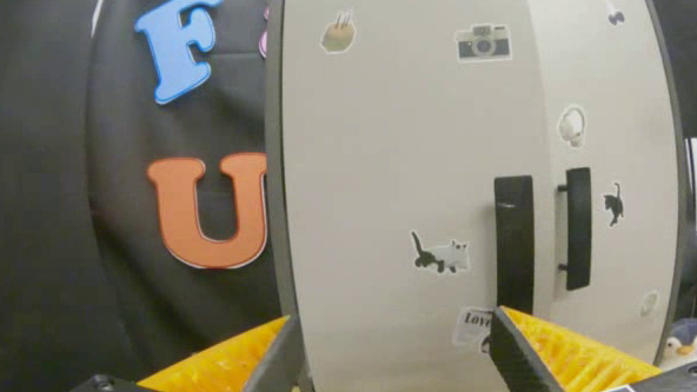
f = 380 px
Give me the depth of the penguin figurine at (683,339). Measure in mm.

about 528 mm

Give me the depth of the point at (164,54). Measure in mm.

about 784 mm

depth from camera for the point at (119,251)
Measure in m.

about 0.814 m

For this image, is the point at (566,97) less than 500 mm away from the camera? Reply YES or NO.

YES

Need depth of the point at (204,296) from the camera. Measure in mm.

about 854 mm

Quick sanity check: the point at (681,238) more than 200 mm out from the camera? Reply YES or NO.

YES

